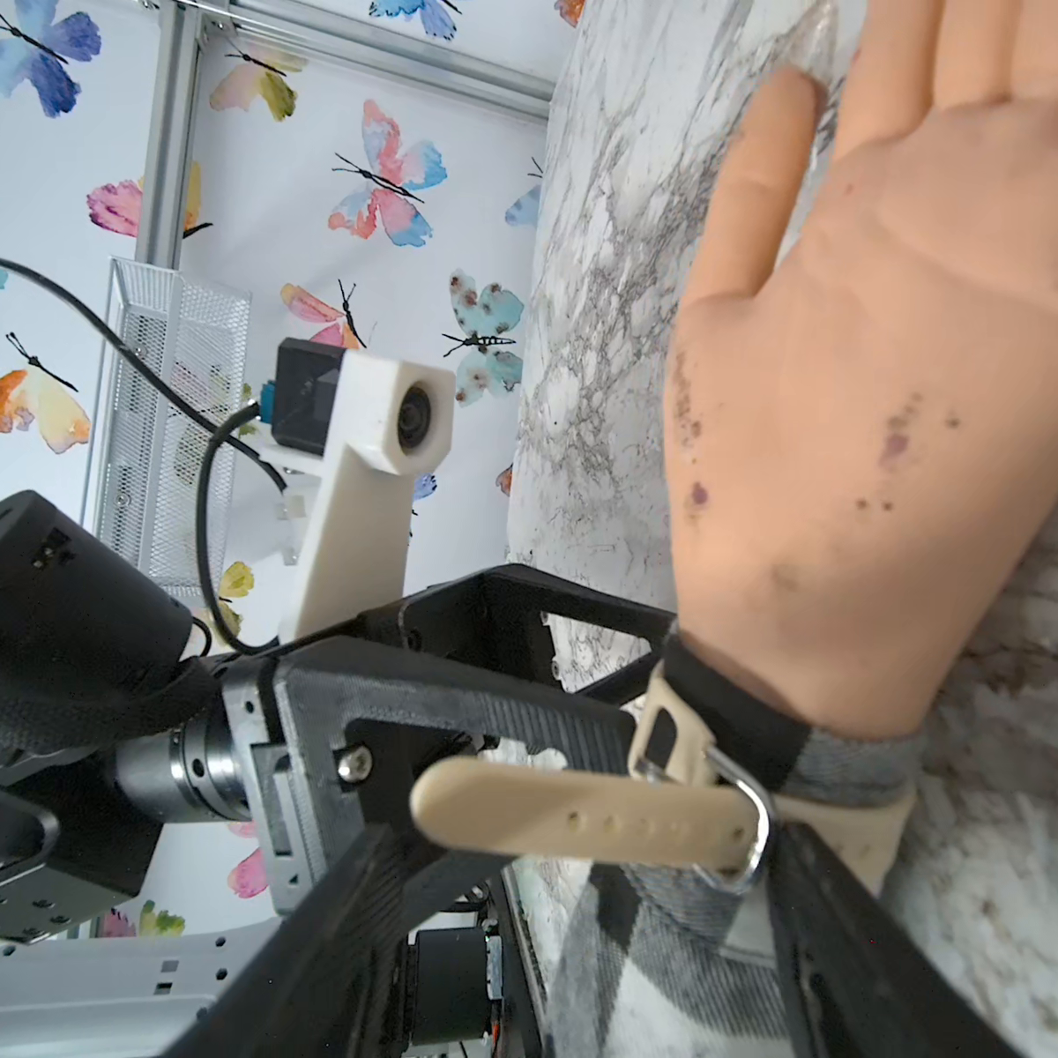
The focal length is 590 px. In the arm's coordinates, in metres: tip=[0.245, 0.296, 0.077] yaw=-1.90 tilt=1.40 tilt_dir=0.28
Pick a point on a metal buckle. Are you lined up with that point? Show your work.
Metal buckle: at (765, 814)
Spot straight below the gripper: (933, 865)
Offset right in the picture: about 0.017 m, after correcting for the viewing angle (in raw pixels, the point is left of the landing spot)
Offset up in the picture: about 0.006 m
Picture right, in the arm's axes = (cos(yaw), sin(yaw)) = (cos(-1.90), sin(-1.90)) = (-0.323, -0.946)
Picture up, in the arm's axes = (-sin(yaw), cos(yaw)) = (0.946, -0.323)
Move = offset right * picture right + offset up * picture up = 0.017 * (-0.323, -0.946) + 0.006 * (0.946, -0.323) = (0.000, -0.018) m
Goal = tip + move = (0.245, 0.296) + (0.000, -0.018) = (0.245, 0.278) m
Distance to move = sqrt(0.000^2 + (-0.018)^2) = 0.018 m
Lined up (within 0.02 m)? 0.018 < 0.02, so yes
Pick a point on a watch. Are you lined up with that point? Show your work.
Watch: at (585, 814)
Spot straight below the gripper: (933, 865)
Offset right in the picture: about 0.018 m, after correcting for the viewing angle (in raw pixels, the point is left of the landing spot)
Offset up in the picture: about 0.005 m
Picture right, in the arm's axes = (cos(yaw), sin(yaw)) = (cos(-1.90), sin(-1.90)) = (-0.323, -0.946)
Picture up, in the arm's axes = (-sin(yaw), cos(yaw)) = (0.946, -0.323)
Move = offset right * picture right + offset up * picture up = 0.018 * (-0.323, -0.946) + 0.005 * (0.946, -0.323) = (-0.001, -0.019) m
Goal = tip + move = (0.245, 0.296) + (-0.001, -0.019) = (0.244, 0.277) m
Distance to move = sqrt((-0.001)^2 + (-0.019)^2) = 0.019 m
Lined up (within 0.02 m)? 0.019 < 0.02, so yes
